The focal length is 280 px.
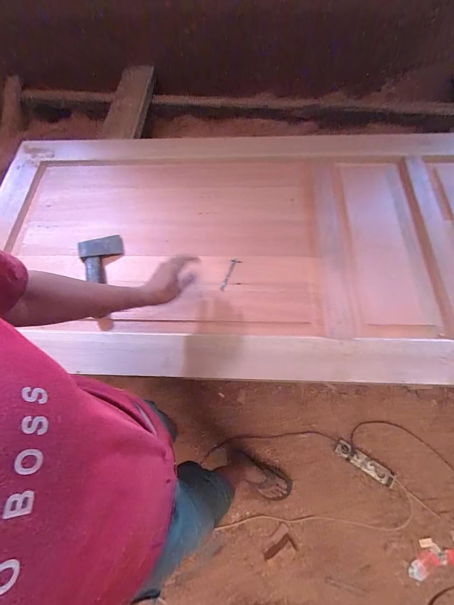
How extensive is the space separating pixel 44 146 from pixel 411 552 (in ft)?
7.263

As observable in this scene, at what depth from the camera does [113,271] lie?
813 mm

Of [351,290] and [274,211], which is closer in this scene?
[351,290]

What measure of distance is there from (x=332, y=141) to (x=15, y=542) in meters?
1.232

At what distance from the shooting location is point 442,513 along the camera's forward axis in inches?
48.49

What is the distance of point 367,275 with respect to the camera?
2.553 feet

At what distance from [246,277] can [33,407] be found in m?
0.633

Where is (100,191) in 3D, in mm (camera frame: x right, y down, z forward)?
(-436, -385, 975)

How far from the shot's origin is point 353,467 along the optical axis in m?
1.295

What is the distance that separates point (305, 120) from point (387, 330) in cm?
124.4

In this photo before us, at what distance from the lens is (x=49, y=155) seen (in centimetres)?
105.4

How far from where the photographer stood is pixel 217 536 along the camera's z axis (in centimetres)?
119.9

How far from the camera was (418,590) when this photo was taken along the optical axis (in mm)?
1150

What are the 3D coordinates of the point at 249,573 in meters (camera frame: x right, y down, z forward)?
(0.094, 1.113, 1.158)

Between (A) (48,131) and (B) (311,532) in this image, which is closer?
(B) (311,532)

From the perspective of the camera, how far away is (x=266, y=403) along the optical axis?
141.4 cm

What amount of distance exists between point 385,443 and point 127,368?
1343 millimetres

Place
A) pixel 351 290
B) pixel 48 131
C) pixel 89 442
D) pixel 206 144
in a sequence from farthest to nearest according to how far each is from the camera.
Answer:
1. pixel 48 131
2. pixel 206 144
3. pixel 351 290
4. pixel 89 442

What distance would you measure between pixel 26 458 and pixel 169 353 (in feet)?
1.692

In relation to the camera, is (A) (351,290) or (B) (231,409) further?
(B) (231,409)

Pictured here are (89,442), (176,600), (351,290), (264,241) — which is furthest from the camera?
(176,600)

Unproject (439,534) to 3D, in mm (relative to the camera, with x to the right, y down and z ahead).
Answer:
(912, 994, 1209)

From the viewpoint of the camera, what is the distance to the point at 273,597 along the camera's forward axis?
1.135m
